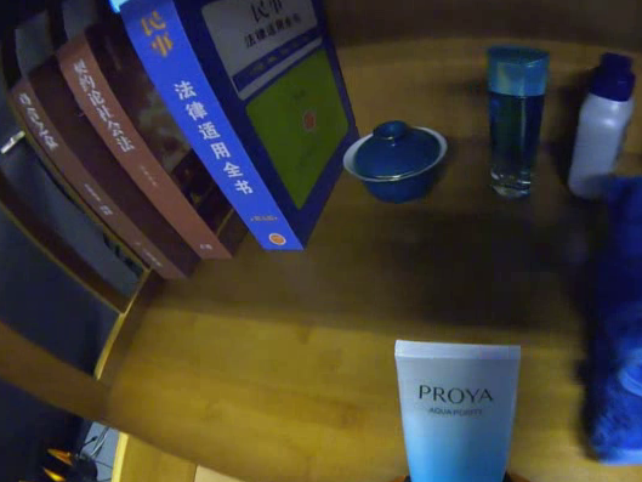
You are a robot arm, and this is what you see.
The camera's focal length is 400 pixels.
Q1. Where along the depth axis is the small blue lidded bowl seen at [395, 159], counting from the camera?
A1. 0.260 m

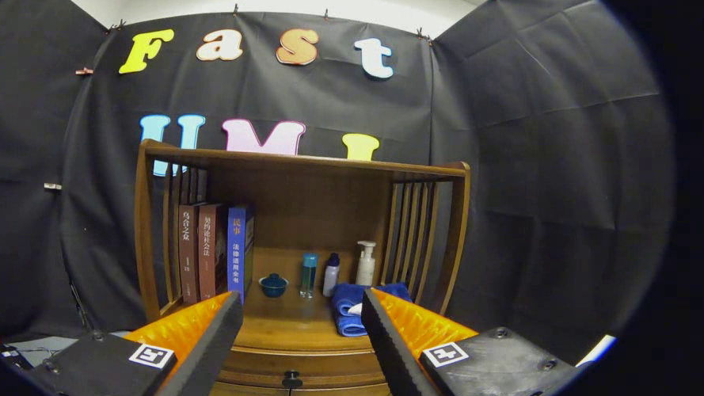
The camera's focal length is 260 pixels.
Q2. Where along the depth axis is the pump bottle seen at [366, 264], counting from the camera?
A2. 0.675 m

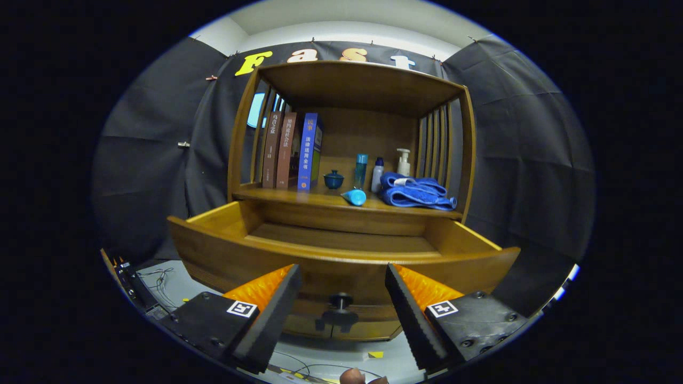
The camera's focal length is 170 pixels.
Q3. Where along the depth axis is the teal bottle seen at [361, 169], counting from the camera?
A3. 0.525 m

